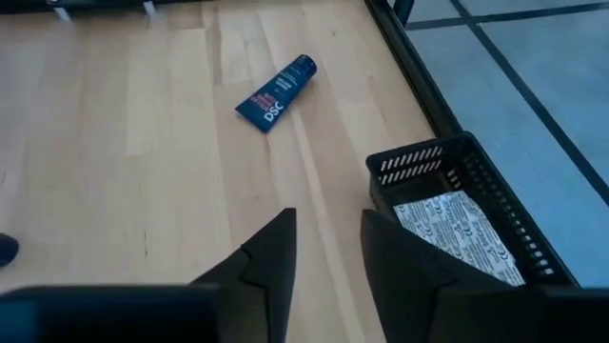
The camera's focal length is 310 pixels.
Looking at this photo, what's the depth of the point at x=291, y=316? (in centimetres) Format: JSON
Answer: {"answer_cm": 25.3}
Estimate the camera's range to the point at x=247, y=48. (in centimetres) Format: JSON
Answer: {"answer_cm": 40.3}
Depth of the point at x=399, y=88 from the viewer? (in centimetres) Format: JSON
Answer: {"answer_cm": 38.6}
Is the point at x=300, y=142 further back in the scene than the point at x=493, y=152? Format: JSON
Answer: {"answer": false}
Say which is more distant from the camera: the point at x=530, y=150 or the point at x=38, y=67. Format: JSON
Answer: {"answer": "point at x=530, y=150"}
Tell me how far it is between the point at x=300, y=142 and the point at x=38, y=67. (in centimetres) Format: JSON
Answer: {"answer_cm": 32.4}
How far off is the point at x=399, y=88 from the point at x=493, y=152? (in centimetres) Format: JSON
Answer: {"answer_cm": 126.1}
